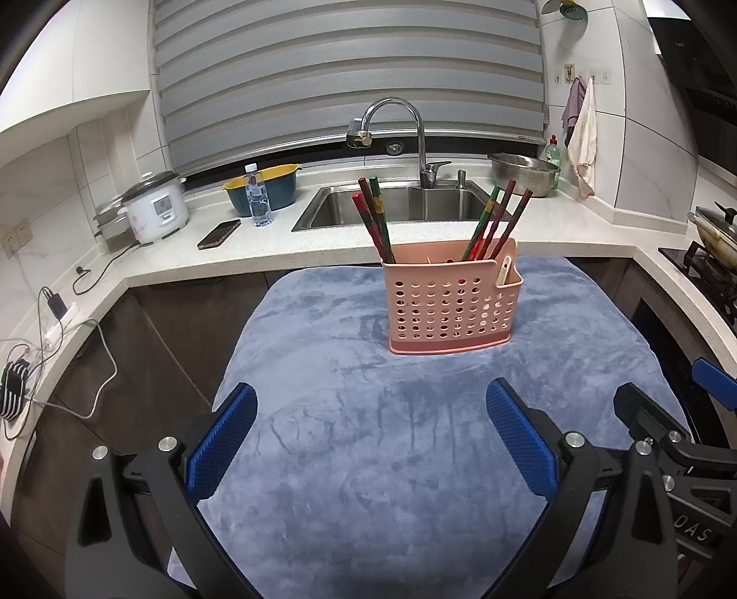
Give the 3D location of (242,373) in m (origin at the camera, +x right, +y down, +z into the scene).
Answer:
(-0.196, 0.114, 0.396)

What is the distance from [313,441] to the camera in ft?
0.973

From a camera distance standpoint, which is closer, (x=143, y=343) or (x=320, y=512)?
(x=320, y=512)

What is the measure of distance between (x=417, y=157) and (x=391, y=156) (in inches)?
4.32

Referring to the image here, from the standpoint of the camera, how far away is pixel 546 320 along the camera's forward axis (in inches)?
15.79

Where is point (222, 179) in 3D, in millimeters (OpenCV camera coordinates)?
(-673, -546, 1092)

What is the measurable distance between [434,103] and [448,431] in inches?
42.73

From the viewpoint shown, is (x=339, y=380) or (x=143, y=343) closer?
(x=339, y=380)

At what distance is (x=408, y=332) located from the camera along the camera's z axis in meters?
0.381

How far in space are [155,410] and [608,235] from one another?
1.514 meters

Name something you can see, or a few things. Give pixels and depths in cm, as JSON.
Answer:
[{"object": "steel sink", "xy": [396, 208], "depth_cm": 100.8}, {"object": "blue-grey cloth", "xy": [369, 438], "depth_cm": 29.7}, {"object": "side pocket", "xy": [507, 274], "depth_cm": 37.1}, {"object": "pink perforated utensil basket", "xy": [449, 304], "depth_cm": 34.5}]

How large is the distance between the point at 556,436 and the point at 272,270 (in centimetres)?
62.5

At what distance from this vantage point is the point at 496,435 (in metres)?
0.273

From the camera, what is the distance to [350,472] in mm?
263

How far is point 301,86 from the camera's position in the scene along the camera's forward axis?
840mm

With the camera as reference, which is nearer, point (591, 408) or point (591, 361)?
point (591, 408)

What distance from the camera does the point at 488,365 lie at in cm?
35.6

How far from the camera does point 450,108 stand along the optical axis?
0.886 meters
